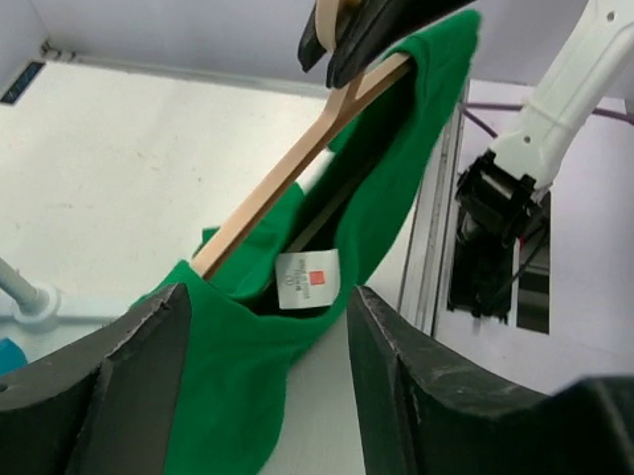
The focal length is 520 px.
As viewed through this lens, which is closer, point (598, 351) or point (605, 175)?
point (598, 351)

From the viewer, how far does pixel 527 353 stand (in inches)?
23.17

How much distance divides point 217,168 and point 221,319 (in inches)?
22.15

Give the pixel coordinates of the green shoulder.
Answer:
(223, 359)

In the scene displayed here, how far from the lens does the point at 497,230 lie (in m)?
0.56

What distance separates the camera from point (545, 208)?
0.69m

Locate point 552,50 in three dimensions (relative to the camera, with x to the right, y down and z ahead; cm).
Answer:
(33.2, -26.4, 75.1)

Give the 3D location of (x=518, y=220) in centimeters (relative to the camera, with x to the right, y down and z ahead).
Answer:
(20.6, -1.8, 54.6)

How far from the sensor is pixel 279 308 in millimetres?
285

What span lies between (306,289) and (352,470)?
1.053ft

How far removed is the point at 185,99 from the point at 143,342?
30.46 inches

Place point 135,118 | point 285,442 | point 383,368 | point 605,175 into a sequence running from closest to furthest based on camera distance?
1. point 383,368
2. point 285,442
3. point 605,175
4. point 135,118

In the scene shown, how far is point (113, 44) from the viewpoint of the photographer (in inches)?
35.50

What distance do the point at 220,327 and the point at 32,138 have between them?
727 millimetres

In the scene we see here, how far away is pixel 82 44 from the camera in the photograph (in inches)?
36.12

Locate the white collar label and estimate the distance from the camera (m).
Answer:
[309,279], 0.281 m

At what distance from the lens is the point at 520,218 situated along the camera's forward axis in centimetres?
54.5

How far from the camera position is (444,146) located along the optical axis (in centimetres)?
75.5

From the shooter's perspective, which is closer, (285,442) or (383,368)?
(383,368)
